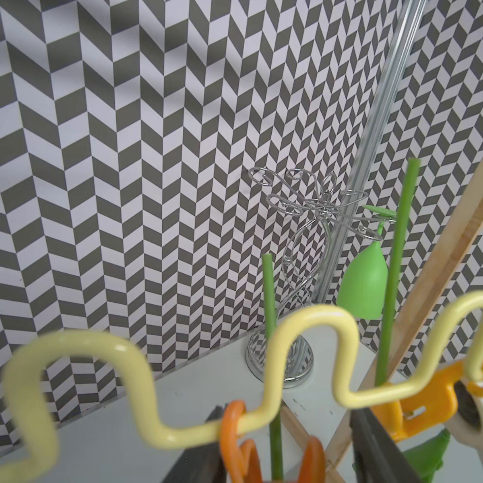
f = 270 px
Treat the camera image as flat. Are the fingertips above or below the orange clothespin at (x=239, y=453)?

In the camera image, the fingertips are above the orange clothespin at (x=239, y=453).

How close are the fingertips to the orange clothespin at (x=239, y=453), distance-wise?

Around 1.0in, I'd say.

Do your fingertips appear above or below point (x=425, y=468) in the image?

In the image, the fingertips are above point (x=425, y=468).

